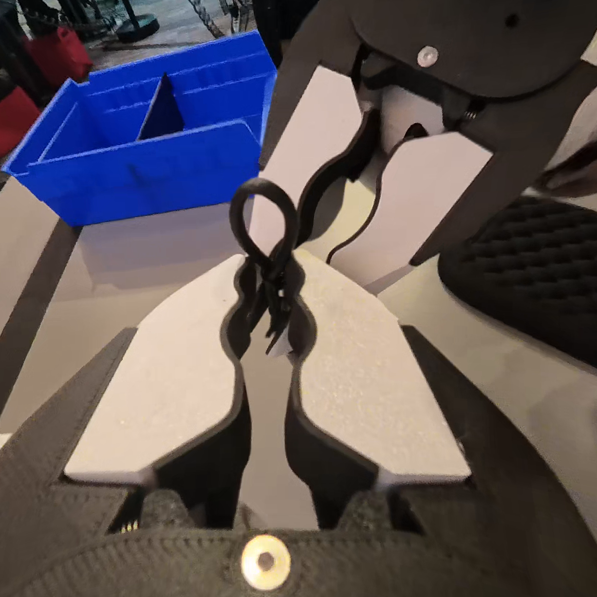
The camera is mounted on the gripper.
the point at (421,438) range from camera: 3 inches.
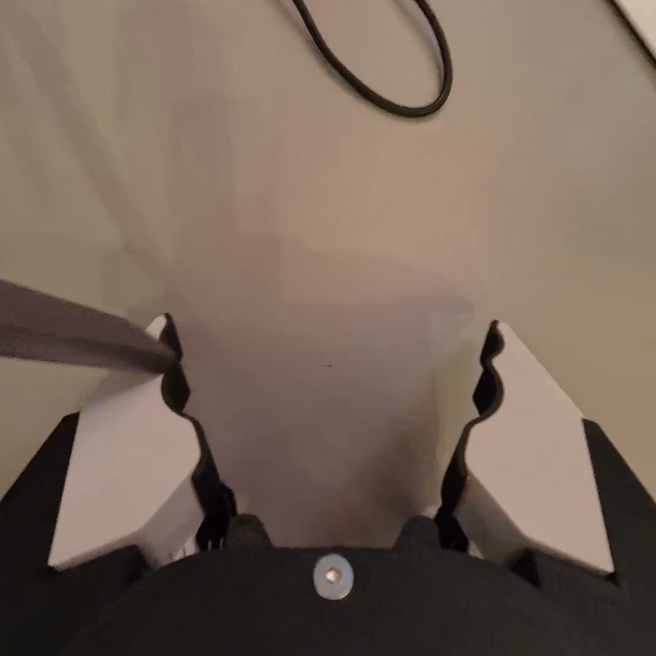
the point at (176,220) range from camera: 6 inches.
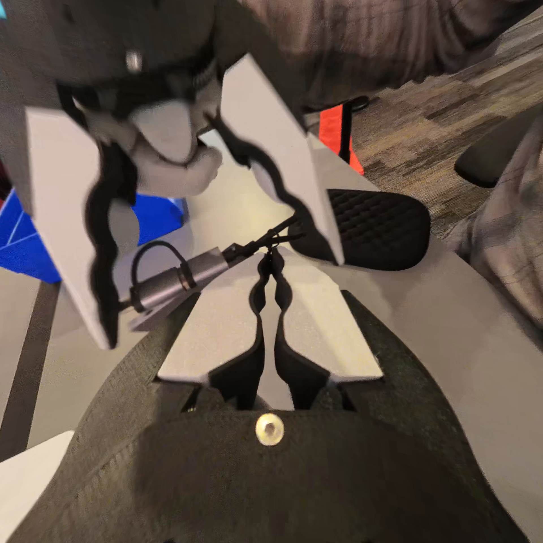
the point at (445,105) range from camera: 64 inches.
